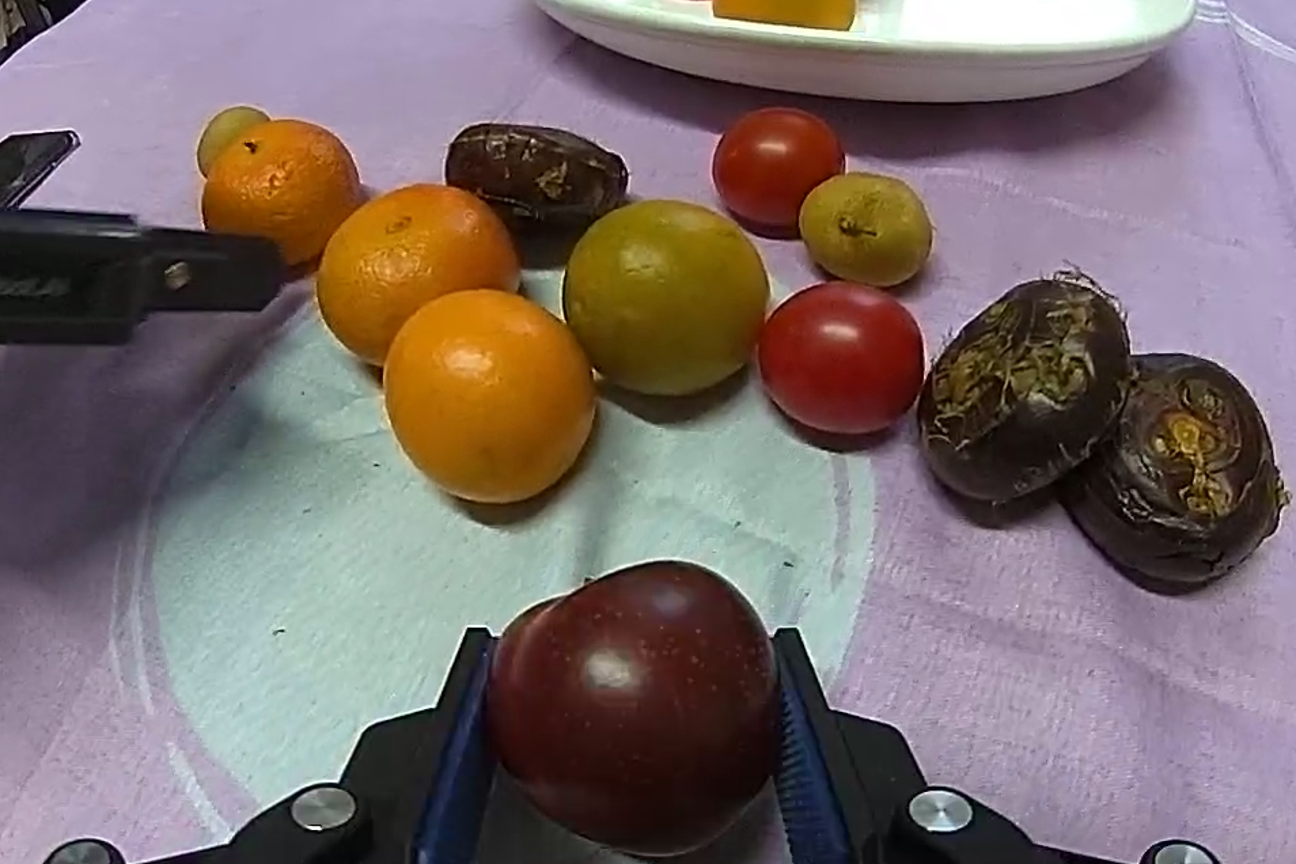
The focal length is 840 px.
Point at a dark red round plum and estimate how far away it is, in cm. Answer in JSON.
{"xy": [637, 705], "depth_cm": 9.2}
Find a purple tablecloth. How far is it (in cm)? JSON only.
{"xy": [1240, 738], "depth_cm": 10.9}
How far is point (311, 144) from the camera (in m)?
0.200
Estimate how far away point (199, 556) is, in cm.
15.7
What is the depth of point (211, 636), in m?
0.145
